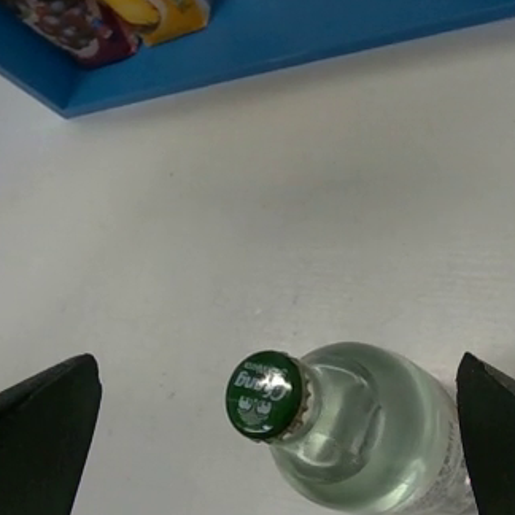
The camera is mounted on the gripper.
Operator: Which way is the green-capped bottle at 356,426, left or right of the gripper jaws?
Robot: Right.
Operator: Along the gripper's forward direction, how far do the fingertips have left to the green-capped bottle at 356,426? No need to be exact.
Robot: 2 centimetres.
Operator: How far is the green cap at 264,394 from me, looking through this camera? No need to be exact.
Robot: 19 centimetres.
